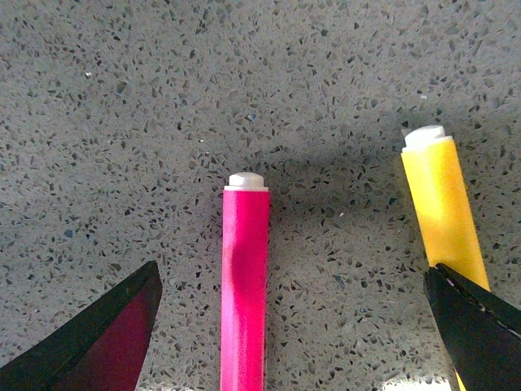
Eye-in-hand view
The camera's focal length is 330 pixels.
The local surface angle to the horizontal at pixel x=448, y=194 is 9°.
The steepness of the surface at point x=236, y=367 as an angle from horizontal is 1°.
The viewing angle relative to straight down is 9°.
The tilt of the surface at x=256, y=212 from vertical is 54°.
